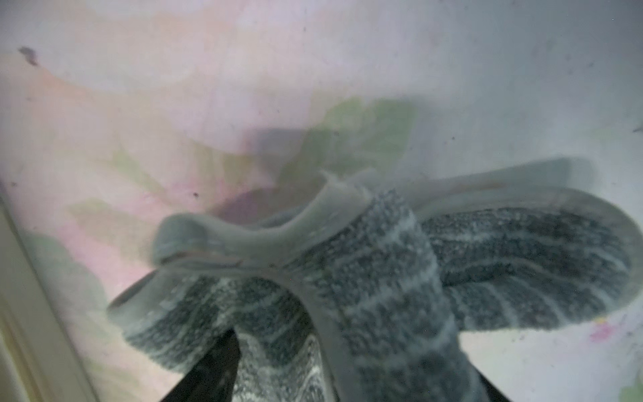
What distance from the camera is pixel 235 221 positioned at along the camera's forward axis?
8.4cm

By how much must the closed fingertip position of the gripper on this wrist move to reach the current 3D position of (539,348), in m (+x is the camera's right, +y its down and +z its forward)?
(0.111, 0.020, 0.024)

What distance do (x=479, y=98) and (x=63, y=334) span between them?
0.179 meters

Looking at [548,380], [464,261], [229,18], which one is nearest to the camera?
[229,18]

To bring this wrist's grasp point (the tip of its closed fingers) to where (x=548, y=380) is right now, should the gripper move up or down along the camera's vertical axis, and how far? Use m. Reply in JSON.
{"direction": "down", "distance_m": 0.042}

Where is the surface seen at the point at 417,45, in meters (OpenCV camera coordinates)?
(0.031, -0.048, 0.072)

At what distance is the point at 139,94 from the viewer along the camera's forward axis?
0.226 feet

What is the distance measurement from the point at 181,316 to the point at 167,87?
0.068 m

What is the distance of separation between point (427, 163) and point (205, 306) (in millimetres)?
91

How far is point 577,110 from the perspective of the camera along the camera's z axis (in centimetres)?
8.4

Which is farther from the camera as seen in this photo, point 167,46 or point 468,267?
point 468,267

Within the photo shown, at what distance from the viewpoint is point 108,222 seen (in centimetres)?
7.9

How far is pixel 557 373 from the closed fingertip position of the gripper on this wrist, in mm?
137

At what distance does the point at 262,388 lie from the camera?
8.6 cm

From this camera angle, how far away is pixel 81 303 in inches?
3.42

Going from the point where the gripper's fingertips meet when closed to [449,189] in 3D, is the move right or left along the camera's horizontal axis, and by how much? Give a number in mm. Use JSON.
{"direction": "right", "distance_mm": 45}

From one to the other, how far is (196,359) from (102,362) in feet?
0.170

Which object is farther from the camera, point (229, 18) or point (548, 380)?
point (548, 380)

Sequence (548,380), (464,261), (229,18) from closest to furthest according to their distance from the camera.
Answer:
1. (229,18)
2. (464,261)
3. (548,380)

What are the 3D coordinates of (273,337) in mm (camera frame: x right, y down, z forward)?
(-17, 44, 79)

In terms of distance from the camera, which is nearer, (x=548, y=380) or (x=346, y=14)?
(x=346, y=14)

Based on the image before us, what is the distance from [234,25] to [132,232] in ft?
0.242

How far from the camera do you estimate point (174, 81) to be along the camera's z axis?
0.226 ft

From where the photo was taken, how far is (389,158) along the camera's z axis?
8.2cm

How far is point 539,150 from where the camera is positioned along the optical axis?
87 millimetres

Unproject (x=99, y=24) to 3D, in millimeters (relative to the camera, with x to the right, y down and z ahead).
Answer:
(-62, -47, 63)
